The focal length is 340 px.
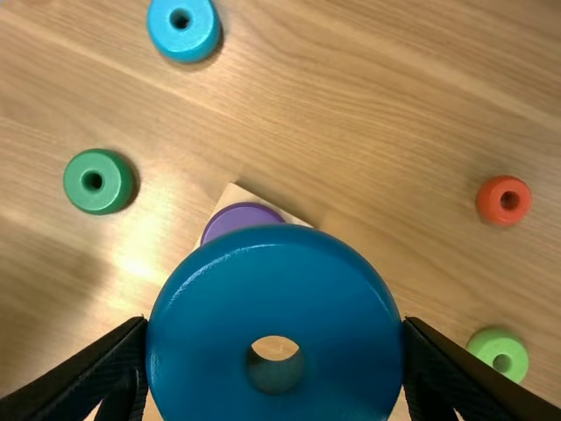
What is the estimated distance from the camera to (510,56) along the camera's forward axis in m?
0.305

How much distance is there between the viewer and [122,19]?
0.302 meters

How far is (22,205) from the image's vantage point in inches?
12.25

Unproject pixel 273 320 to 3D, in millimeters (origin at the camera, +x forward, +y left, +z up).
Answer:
(80, 0, -26)

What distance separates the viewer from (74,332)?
1.044ft

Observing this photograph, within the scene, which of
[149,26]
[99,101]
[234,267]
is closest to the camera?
[234,267]

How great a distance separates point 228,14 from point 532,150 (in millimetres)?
304

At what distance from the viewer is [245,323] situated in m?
0.081

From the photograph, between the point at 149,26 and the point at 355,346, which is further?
the point at 149,26

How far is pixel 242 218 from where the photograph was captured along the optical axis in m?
0.273

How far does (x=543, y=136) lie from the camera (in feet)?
1.016

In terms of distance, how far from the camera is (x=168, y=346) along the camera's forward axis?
0.084m

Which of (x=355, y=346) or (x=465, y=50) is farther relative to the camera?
(x=465, y=50)

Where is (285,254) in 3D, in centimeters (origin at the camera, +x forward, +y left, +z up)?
(7.8, -0.2, -1.0)

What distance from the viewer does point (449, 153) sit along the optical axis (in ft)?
1.018

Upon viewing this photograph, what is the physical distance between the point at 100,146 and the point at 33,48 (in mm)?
105

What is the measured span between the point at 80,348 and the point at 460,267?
36.7 centimetres

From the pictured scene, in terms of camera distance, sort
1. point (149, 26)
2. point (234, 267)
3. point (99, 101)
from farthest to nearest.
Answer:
point (99, 101), point (149, 26), point (234, 267)

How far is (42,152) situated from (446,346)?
1.162ft

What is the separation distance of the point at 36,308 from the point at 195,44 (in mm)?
282

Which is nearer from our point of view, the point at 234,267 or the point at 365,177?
the point at 234,267

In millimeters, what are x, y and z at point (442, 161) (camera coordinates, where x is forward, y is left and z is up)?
(311, -153, 46)

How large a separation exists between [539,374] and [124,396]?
0.402 metres
